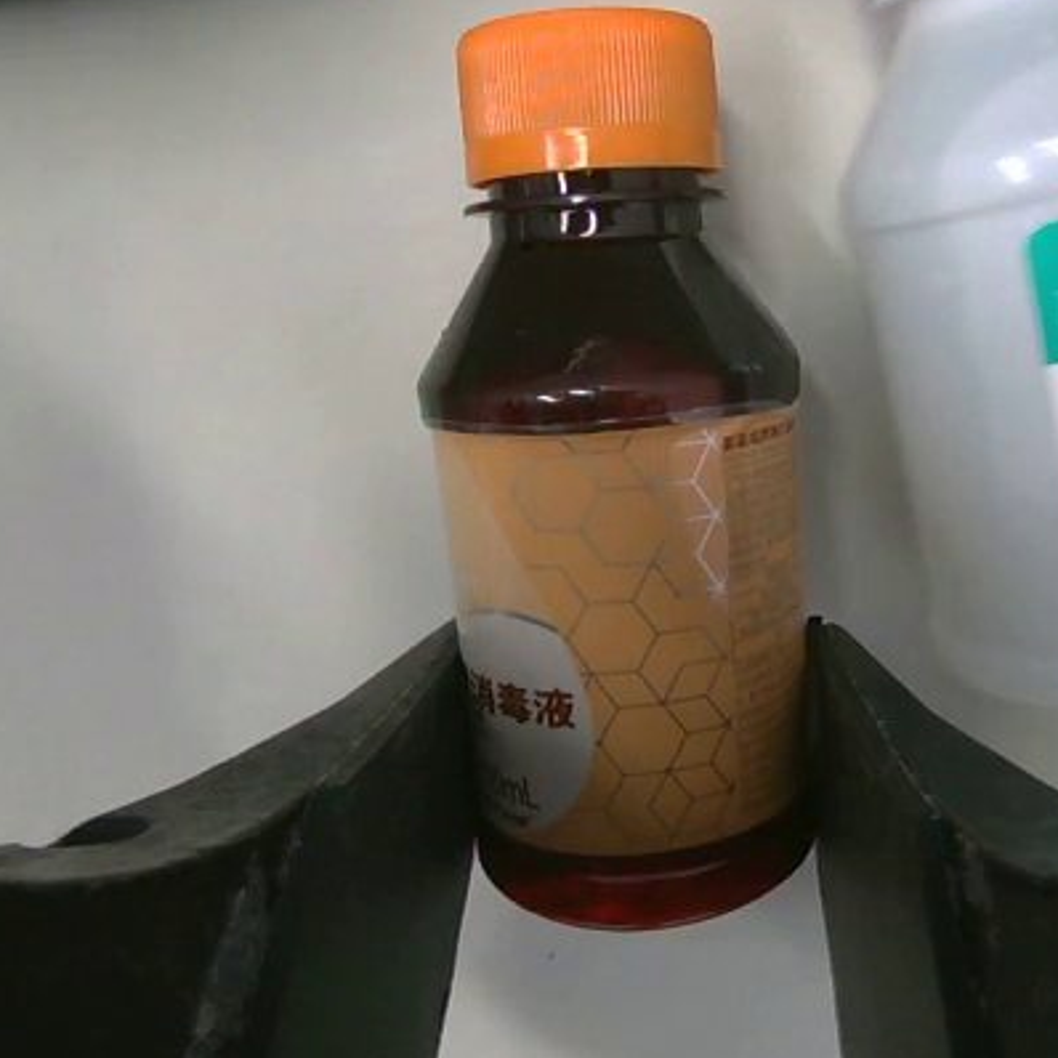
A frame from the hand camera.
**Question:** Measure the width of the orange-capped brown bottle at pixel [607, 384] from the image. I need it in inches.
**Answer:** approx. 1.6 inches

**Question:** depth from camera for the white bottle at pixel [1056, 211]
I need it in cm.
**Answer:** approx. 10.5 centimeters

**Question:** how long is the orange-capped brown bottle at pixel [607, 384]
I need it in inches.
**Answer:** approx. 3.9 inches

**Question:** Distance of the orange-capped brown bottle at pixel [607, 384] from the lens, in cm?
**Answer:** approx. 10.7 centimeters

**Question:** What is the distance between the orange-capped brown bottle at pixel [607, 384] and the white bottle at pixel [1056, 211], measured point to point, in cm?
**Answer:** approx. 4.9 centimeters

